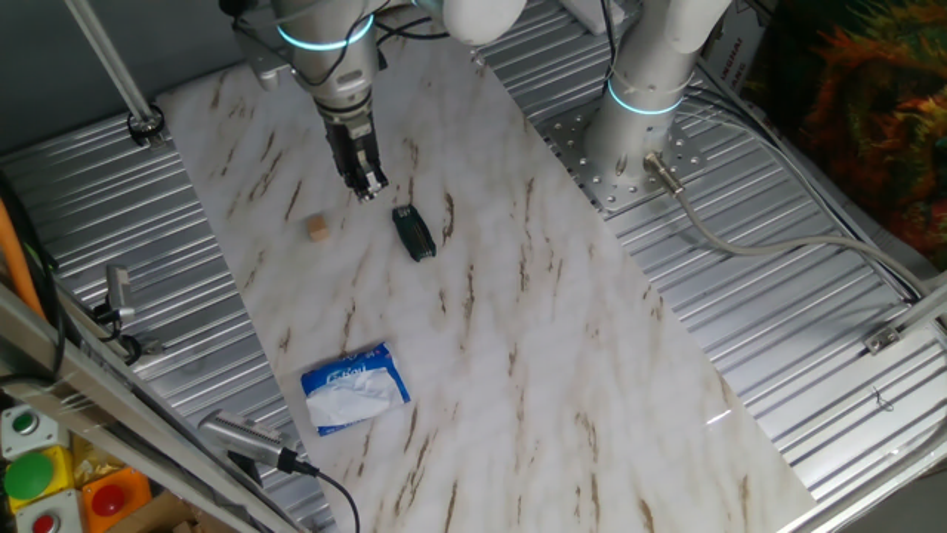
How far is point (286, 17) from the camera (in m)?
0.675
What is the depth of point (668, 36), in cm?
95.0
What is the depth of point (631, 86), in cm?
105.7
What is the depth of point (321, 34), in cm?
68.3
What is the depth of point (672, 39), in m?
0.952
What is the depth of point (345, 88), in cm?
75.0
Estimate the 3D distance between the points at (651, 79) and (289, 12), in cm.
57.7
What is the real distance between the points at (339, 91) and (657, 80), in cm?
51.4
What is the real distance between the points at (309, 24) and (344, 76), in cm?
7.4
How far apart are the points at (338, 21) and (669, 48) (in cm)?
51.1
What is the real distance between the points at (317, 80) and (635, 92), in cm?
53.5
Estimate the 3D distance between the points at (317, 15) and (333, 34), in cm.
2.8
